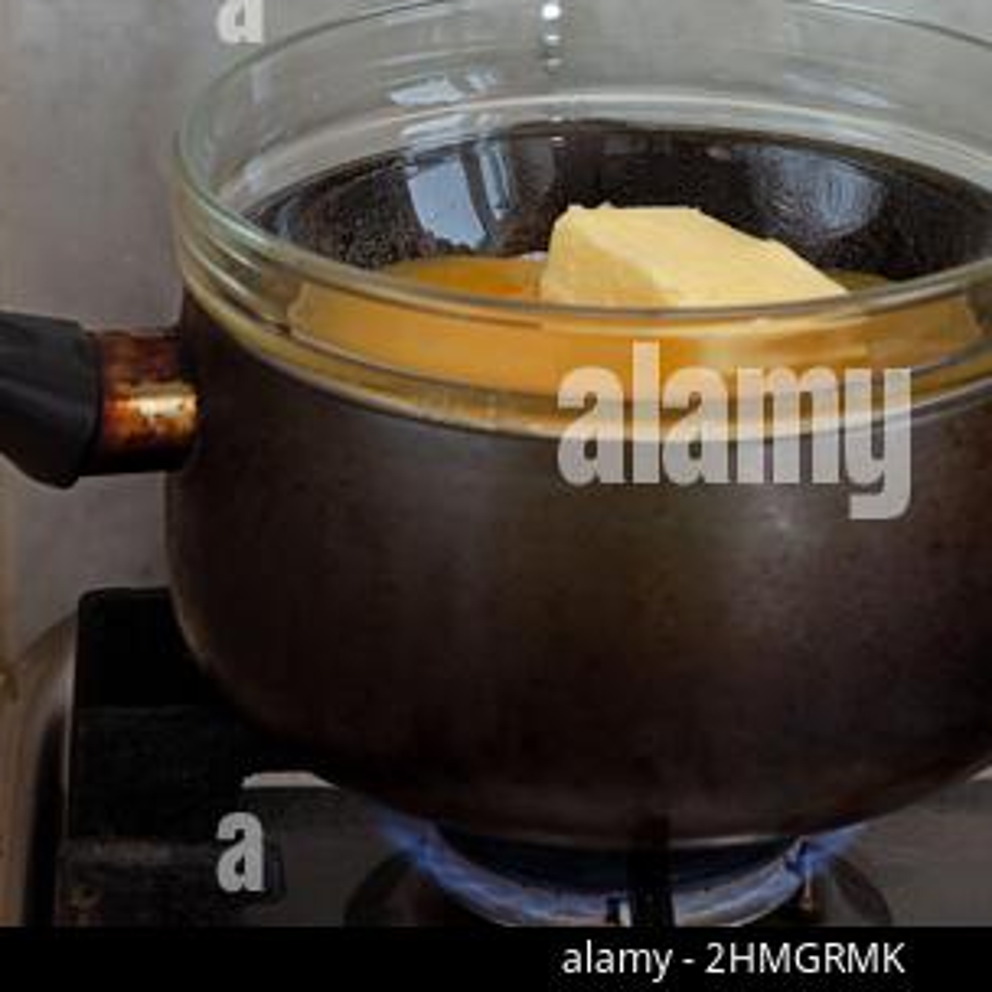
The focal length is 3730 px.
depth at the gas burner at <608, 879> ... 79 centimetres
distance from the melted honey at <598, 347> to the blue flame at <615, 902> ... 14 centimetres
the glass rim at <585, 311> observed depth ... 72 centimetres
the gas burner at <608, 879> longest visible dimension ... 9 centimetres
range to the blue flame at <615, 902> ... 79 centimetres
